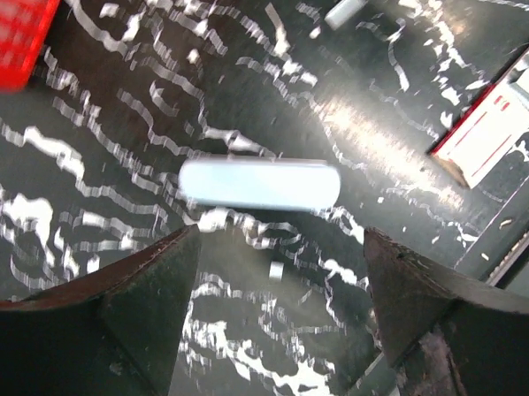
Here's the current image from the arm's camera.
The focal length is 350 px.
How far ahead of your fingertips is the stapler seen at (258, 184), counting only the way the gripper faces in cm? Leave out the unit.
6.0
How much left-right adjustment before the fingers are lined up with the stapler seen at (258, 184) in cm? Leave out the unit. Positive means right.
-1.4
